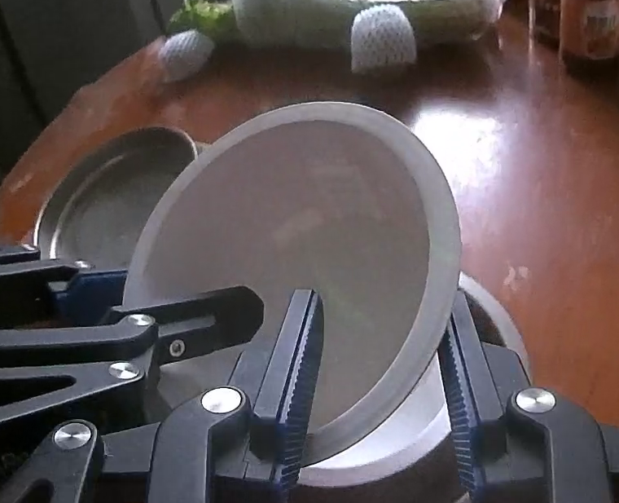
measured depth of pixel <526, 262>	27.1 centimetres
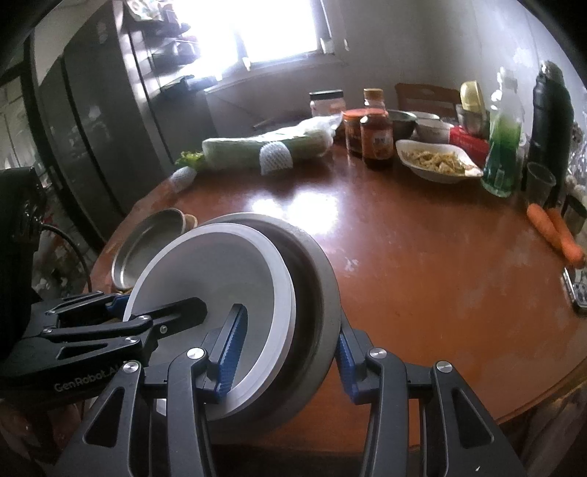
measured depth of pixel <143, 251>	28.8 centimetres
